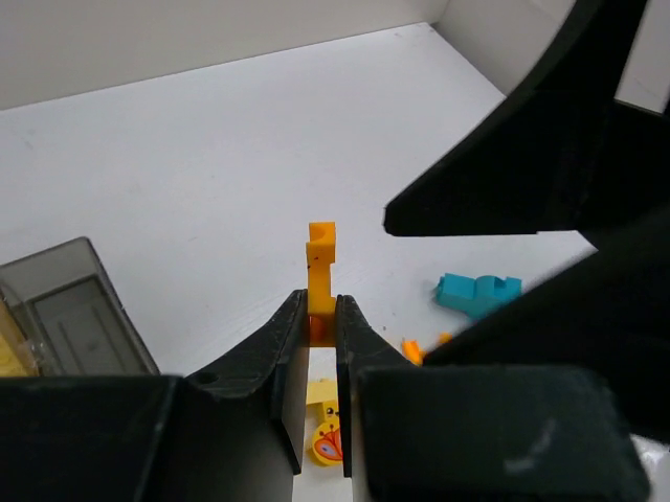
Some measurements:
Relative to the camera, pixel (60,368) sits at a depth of 15.1 in.
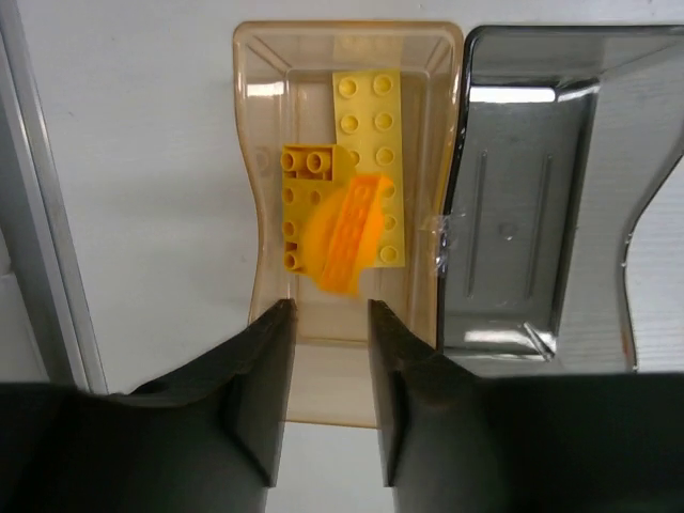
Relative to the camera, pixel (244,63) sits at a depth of 6.0 in.
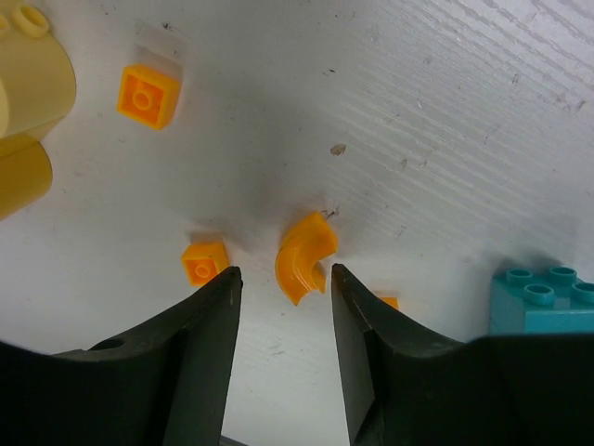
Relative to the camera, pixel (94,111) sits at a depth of 5.4 in.
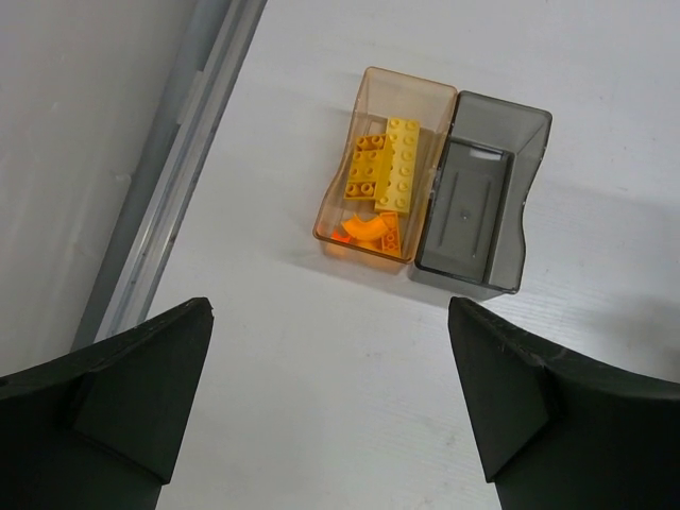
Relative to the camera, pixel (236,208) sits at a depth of 15.5 in.
